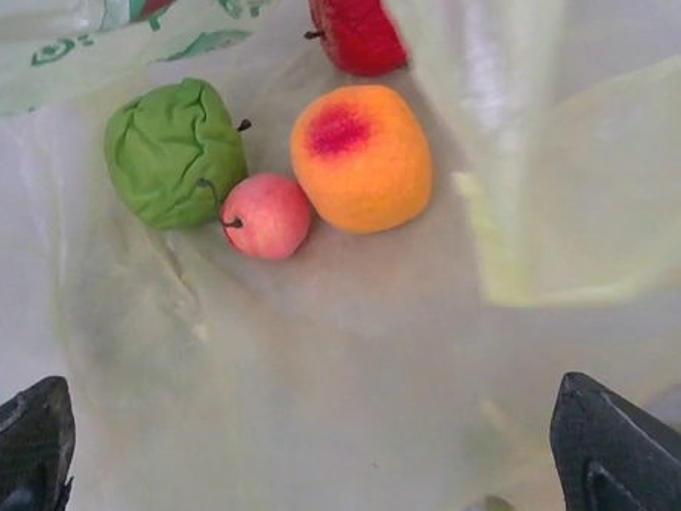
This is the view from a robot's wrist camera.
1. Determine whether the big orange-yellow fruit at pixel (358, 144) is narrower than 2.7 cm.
no
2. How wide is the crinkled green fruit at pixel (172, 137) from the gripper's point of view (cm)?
6.4 cm
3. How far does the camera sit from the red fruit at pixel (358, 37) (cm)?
31.1 cm
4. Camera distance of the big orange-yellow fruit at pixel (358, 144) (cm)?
24.6 cm
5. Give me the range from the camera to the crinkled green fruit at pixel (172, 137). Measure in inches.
10.6 in
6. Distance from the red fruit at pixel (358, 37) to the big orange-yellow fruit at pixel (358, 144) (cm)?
9.0 cm
